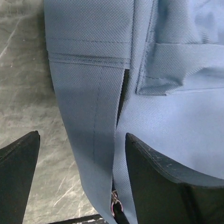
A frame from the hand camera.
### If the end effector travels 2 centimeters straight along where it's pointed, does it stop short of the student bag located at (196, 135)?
Yes.

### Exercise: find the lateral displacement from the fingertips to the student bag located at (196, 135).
Right by 4.6 inches.

